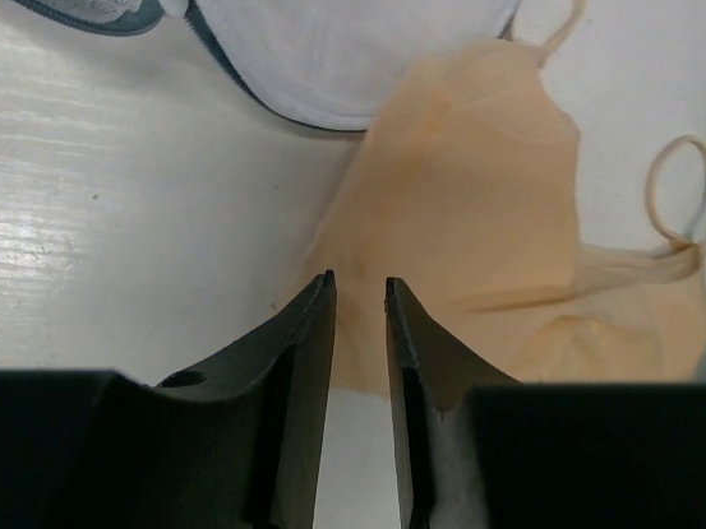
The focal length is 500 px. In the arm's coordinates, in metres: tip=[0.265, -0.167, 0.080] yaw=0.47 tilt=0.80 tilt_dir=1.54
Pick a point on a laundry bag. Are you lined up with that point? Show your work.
Laundry bag: at (355, 7)
Going straight down, the gripper lands at: (293, 239)
Offset right in the picture ≈ 0.025 m
Offset up in the picture ≈ 0.093 m
Picture right, in the arm's axes = (cos(yaw), sin(yaw)) = (cos(0.47), sin(0.47)) = (0.892, 0.453)
Picture up, in the arm's axes = (-sin(yaw), cos(yaw)) = (-0.453, 0.892)
Move = offset right × picture right + offset up × picture up = 0.025 × (0.892, 0.453) + 0.093 × (-0.453, 0.892) = (-0.020, 0.094) m
New position = tip + move = (0.265, -0.167) + (-0.020, 0.094) = (0.245, -0.073) m
Distance to move = √((-0.020)² + 0.094²) = 0.096 m
Lined up (within 0.02 m)? 0.096 ≥ 0.02, so no
